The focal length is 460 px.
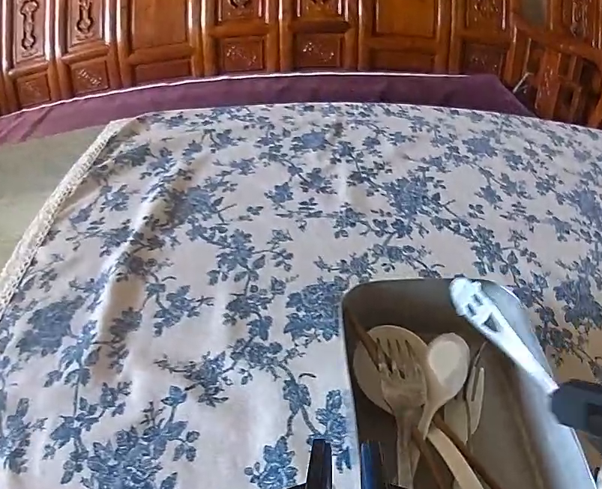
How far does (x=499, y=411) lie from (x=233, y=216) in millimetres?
312

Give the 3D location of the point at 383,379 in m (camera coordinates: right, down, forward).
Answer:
(0.049, 0.080, 0.265)

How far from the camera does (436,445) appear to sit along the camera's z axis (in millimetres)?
232

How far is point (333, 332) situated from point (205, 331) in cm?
9.8

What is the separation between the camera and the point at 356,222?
0.446 meters

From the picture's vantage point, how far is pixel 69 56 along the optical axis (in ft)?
4.179

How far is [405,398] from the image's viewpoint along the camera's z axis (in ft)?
0.821

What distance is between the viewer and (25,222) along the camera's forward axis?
498mm

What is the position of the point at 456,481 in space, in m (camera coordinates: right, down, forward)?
(0.084, 0.127, 0.216)

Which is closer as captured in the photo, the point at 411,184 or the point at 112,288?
the point at 112,288

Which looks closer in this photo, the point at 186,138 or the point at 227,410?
the point at 227,410

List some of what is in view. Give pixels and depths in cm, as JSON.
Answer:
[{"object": "metal tray", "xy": [543, 467], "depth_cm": 22.9}, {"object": "tablecloth", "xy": [199, 280], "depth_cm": 39.2}, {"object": "metal spoon", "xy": [506, 332], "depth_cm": 27.7}]

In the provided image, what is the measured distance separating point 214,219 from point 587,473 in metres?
0.393

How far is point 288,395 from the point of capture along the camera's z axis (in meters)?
0.294

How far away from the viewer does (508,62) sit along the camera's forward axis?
123.9cm

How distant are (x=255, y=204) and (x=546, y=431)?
13.97 inches

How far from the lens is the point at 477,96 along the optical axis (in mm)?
1125

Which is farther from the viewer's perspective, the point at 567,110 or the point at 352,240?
the point at 567,110
